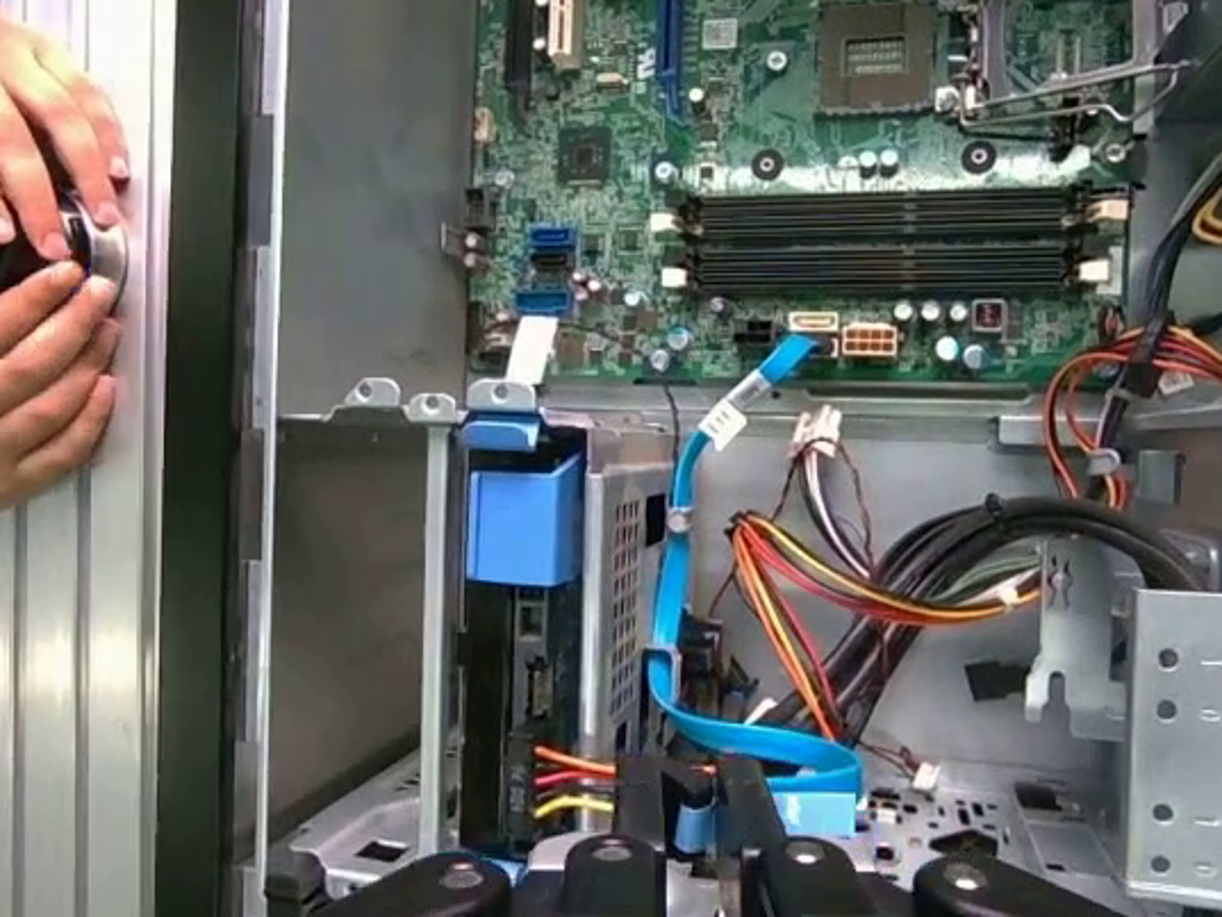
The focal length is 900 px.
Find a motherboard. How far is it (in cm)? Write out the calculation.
Location: (777, 112)
Edge pixels: (474, 136), (1134, 136)
Size in the image = 1134 - 474 = 660 px
Physical size: about 24.2 cm
Depth = focal length * physical size / size in the image = 900 * 24.2 / 660 = 33.0 cm
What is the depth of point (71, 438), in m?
0.42
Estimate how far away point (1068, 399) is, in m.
0.30
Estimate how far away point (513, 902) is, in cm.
10.2
